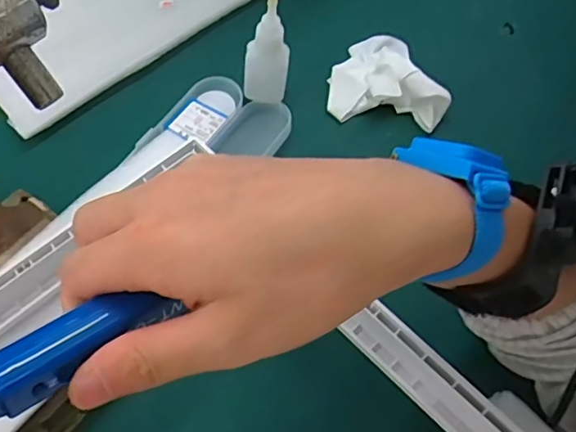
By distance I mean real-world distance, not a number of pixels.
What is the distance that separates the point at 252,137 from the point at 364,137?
94 mm

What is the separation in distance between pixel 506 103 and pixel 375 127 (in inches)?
8.43

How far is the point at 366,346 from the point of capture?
344 millimetres

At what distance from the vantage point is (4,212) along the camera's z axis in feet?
1.261

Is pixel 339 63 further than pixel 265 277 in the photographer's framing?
Yes

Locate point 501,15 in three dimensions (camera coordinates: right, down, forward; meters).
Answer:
(0.196, -0.184, 0.542)

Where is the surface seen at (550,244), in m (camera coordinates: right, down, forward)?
(0.110, 0.012, 0.248)

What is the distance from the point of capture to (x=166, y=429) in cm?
35.5

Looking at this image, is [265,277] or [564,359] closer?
[265,277]

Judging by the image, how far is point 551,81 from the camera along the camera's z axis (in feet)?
1.743

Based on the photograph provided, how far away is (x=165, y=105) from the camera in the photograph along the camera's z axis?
18.72 inches

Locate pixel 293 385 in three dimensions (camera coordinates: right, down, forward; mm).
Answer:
(3, 105, 359)

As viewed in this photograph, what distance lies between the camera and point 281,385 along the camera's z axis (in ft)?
1.180

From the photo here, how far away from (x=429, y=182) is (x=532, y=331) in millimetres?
133

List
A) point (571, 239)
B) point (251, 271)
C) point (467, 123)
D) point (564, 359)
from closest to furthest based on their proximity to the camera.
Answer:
point (251, 271)
point (571, 239)
point (564, 359)
point (467, 123)

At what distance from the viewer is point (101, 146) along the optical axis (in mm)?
448

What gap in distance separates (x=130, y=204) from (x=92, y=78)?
11.67 inches

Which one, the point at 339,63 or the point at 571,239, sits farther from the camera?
the point at 339,63

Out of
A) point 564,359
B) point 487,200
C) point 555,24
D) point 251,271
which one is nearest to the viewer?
point 251,271

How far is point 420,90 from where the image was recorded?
0.473 metres

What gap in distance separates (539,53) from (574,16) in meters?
0.058

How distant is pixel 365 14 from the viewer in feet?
1.785
